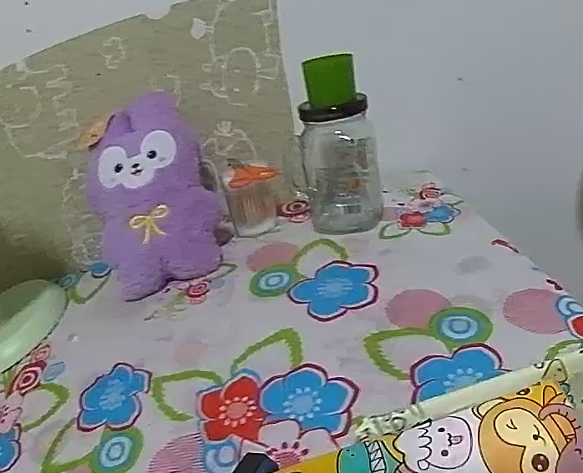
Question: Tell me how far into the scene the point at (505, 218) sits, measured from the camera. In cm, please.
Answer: 75.9

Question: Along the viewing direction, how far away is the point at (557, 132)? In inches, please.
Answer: 27.9

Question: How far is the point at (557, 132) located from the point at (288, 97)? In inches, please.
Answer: 16.3

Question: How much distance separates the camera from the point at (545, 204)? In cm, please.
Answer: 76.0

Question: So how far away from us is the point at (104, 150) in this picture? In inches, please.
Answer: 22.0

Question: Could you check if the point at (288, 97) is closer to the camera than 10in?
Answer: No.

